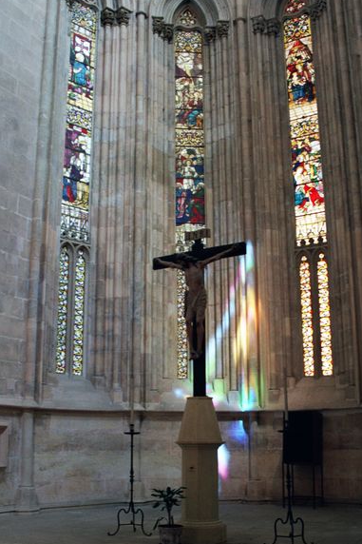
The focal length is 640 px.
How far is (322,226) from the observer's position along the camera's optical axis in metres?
14.8

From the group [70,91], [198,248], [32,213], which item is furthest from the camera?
[70,91]

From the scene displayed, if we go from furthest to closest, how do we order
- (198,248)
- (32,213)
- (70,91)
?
(70,91)
(32,213)
(198,248)

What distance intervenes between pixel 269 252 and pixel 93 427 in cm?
554

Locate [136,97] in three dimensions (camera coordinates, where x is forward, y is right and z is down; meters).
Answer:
(15.58, -1.08, -4.22)

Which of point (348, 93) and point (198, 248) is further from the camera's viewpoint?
point (348, 93)

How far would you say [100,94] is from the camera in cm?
1575

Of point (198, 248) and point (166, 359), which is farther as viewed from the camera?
point (166, 359)

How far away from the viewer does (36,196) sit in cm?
1310

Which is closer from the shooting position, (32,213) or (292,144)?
(32,213)

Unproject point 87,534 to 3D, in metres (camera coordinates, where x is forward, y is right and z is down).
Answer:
(8.48, -1.25, 3.54)

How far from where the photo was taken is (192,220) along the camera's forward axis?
15730mm

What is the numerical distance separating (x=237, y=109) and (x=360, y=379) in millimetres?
7248

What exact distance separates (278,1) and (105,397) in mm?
10809

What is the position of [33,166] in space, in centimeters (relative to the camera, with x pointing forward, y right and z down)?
(1325, -305, -217)

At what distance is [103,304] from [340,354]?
5314mm

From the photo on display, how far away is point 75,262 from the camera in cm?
1432

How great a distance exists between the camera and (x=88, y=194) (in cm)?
1500

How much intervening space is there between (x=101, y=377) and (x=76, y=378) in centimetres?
55

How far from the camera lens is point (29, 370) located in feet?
40.1

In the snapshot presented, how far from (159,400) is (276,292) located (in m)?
3.61

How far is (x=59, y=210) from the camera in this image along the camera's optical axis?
13755 mm

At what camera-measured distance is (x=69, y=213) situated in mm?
14554
